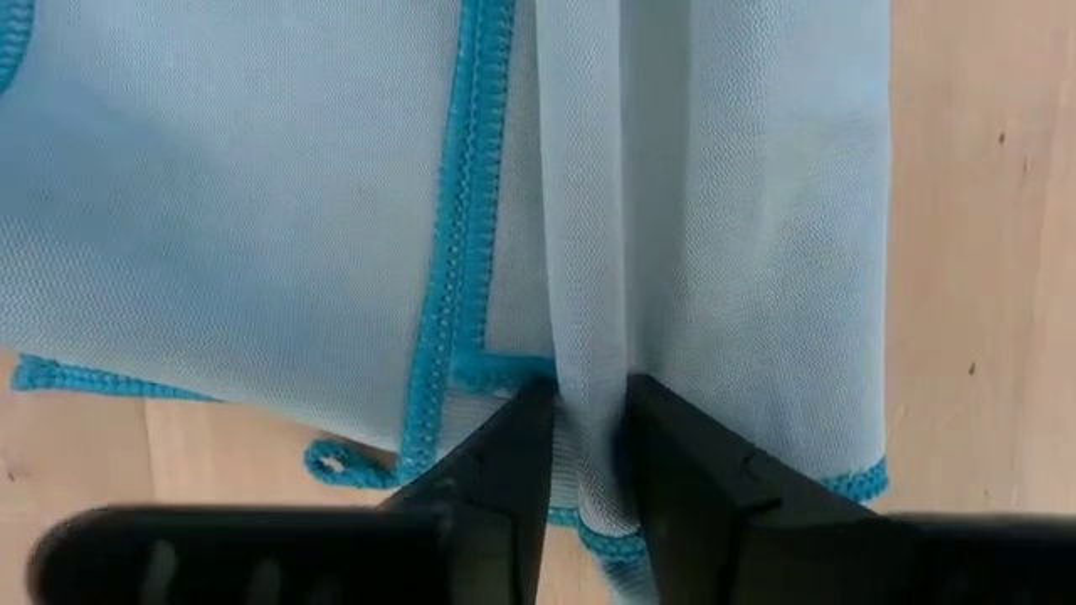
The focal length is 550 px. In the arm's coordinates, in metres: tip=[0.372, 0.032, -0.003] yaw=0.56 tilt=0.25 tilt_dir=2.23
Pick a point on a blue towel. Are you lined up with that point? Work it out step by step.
Blue towel: pixel (584, 343)
Going straight down, the gripper lands at: (593, 403)
Error right in the image ≈ -0.002 m
Error up in the image ≈ 0.013 m
Image right, in the arm's axes = (cos(yaw), sin(yaw)) = (cos(0.56), sin(0.56)) = (0.847, 0.531)
Image up, in the arm's axes = (-sin(yaw), cos(yaw)) = (-0.531, 0.847)
Move = error right · image right + error up · image up = -0.002 · (0.847, 0.531) + 0.013 · (-0.531, 0.847) = (-0.009, 0.010) m
Goal = tip + move = (0.372, 0.032) + (-0.009, 0.010) = (0.363, 0.042) m
Length of the move = √((-0.009)² + 0.010²) = 0.013 m
Lined up (within 0.02 m)? 0.013 < 0.02, so yes
